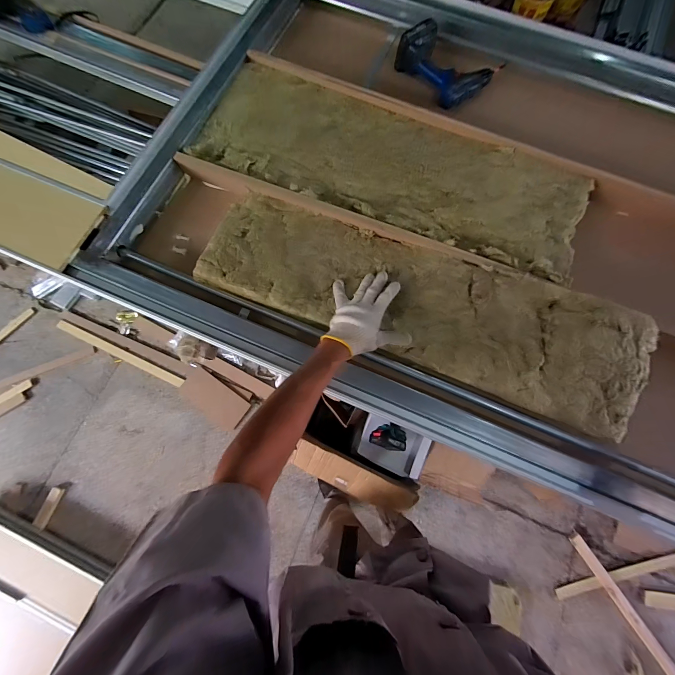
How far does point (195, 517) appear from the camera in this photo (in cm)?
24.8

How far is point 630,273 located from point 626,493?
0.940 meters

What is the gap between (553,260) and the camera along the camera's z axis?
0.645m

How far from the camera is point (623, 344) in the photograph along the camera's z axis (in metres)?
0.549

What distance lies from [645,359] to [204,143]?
1.010 m

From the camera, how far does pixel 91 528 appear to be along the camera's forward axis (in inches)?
52.64

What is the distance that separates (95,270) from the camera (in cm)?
59.1

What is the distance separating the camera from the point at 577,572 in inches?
52.54

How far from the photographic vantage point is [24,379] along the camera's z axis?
150.2 centimetres

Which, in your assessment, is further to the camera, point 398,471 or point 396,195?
point 398,471

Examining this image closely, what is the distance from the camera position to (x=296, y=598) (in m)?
0.247

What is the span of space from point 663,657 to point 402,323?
6.589ft

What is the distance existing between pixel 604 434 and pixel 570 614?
137.2 cm

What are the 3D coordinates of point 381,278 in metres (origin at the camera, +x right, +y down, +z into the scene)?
(0.089, -0.118, 0.600)

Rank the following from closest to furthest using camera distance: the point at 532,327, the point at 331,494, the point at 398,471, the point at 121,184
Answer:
the point at 532,327
the point at 121,184
the point at 398,471
the point at 331,494

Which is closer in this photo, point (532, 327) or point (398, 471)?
point (532, 327)

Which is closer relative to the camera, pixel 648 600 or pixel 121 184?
pixel 121 184

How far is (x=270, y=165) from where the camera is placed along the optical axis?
26.68 inches

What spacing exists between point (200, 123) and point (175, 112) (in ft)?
0.187

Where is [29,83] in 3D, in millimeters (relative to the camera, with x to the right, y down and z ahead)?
(-1644, -1355, 1588)

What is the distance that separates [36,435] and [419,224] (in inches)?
77.18

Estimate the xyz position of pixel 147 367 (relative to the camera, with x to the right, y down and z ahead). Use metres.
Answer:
(-0.968, 0.152, 1.518)

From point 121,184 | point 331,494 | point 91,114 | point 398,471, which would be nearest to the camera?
point 121,184
